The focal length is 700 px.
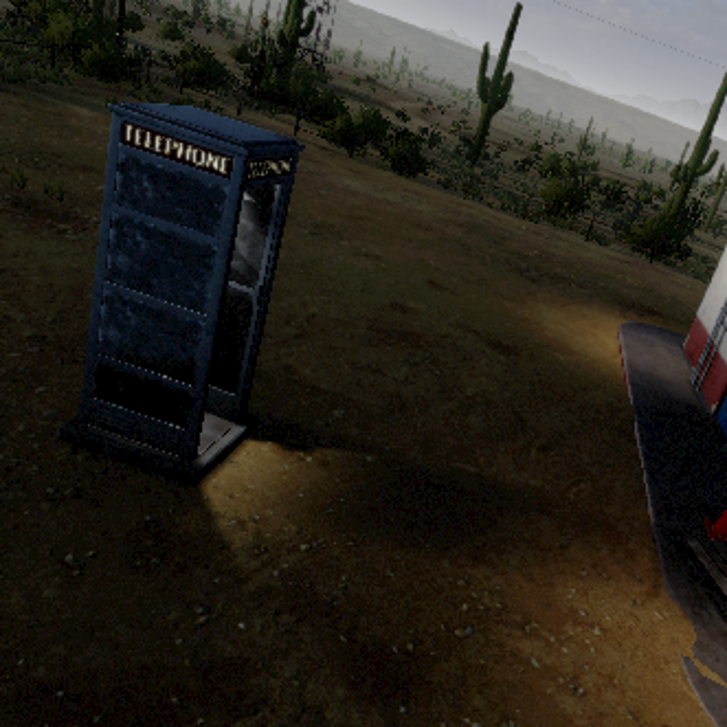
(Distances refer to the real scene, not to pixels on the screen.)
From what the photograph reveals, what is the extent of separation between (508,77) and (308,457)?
40.9 m

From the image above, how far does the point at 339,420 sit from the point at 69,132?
42.1 feet

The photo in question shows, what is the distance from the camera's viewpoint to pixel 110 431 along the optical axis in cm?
614

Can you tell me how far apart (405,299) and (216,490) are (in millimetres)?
6818

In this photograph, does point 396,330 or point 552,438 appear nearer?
point 552,438

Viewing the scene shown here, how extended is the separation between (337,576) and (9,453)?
267cm

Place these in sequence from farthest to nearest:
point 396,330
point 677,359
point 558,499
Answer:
point 677,359 > point 396,330 > point 558,499

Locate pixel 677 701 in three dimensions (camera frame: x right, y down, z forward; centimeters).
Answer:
(228, 246, 479)

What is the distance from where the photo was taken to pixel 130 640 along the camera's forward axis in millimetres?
4470

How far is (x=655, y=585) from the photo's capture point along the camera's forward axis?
6024 mm

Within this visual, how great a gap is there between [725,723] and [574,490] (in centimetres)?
290

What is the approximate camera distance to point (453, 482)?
22.7 feet

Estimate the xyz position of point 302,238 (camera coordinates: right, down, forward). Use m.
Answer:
(-1.10, -2.43, 14.09)

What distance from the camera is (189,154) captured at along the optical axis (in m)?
5.17

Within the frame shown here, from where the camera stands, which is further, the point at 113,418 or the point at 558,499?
the point at 558,499

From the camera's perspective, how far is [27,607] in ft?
15.0

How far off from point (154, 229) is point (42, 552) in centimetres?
232

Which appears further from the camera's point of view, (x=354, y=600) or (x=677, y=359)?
(x=677, y=359)

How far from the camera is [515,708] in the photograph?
14.7 ft

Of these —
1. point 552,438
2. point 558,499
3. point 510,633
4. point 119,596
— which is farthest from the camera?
point 552,438

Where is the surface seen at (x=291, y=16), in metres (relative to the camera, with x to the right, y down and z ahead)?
(-3.51, -18.07, 37.86)

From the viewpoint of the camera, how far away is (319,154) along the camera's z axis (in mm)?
26931

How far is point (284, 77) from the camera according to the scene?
38.8 metres
